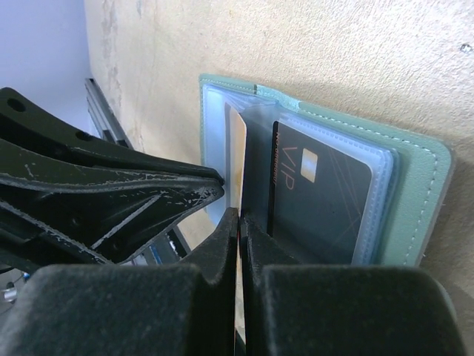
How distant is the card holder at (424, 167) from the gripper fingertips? 88 millimeters.
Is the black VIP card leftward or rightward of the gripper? Right.
